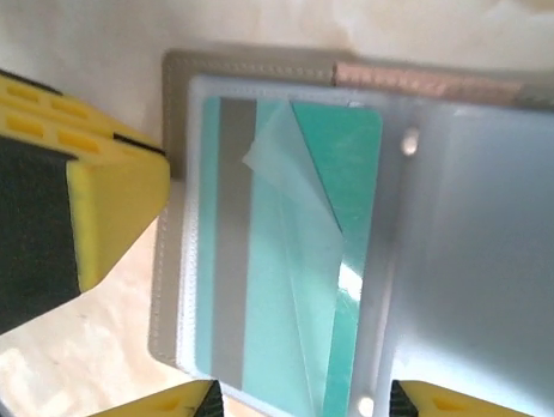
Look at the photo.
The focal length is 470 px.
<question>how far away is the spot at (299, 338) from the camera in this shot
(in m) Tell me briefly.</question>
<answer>The spot at (299, 338) has a depth from the camera of 0.140m.</answer>
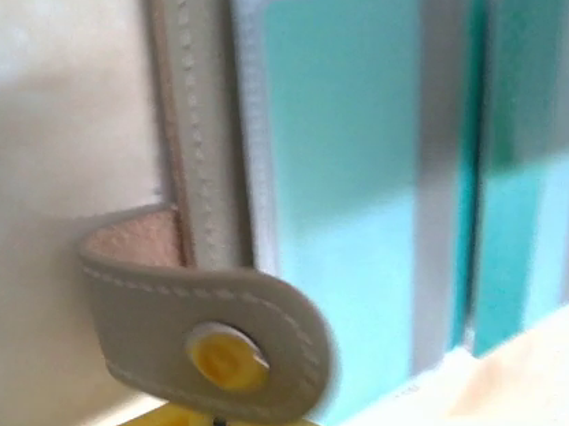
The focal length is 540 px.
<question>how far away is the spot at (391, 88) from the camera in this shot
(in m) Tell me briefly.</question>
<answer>The spot at (391, 88) has a depth from the camera of 0.101m.</answer>
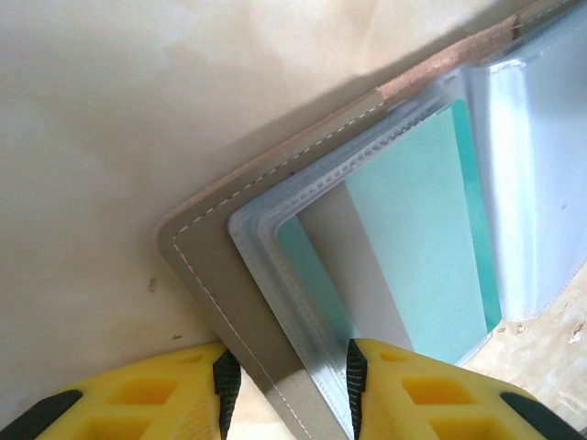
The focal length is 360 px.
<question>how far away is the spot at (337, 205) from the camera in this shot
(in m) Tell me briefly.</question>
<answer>The spot at (337, 205) has a depth from the camera of 0.080m.</answer>
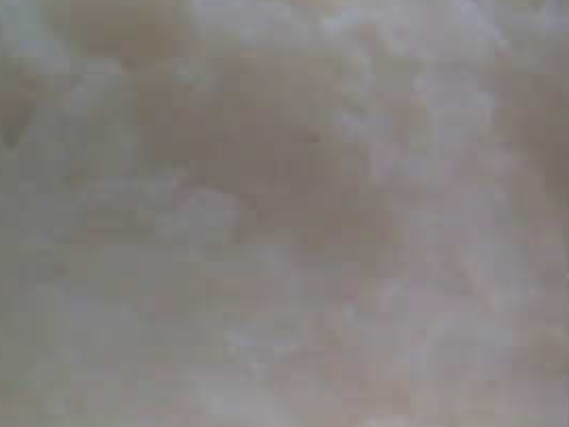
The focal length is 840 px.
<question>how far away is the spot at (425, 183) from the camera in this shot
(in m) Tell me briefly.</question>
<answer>The spot at (425, 183) has a depth from the camera of 0.241m.</answer>
